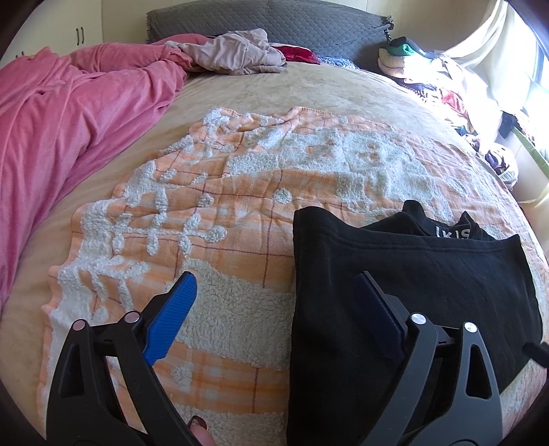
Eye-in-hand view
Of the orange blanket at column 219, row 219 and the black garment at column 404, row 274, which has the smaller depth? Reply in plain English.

Comparing the orange blanket at column 219, row 219 and the black garment at column 404, row 274, the smaller distance from the camera belongs to the black garment.

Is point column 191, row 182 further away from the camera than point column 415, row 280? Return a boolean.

true

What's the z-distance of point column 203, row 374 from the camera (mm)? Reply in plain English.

From where the picture was taken, point column 203, row 374 is about 117 mm away.

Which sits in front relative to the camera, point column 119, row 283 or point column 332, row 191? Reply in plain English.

The nearer to the camera, of point column 119, row 283 and point column 332, row 191, is point column 119, row 283.

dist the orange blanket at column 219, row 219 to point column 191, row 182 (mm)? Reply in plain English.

The distance of the orange blanket at column 219, row 219 from point column 191, row 182 is about 75 mm.

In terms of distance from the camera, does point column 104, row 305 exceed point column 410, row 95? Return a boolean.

false

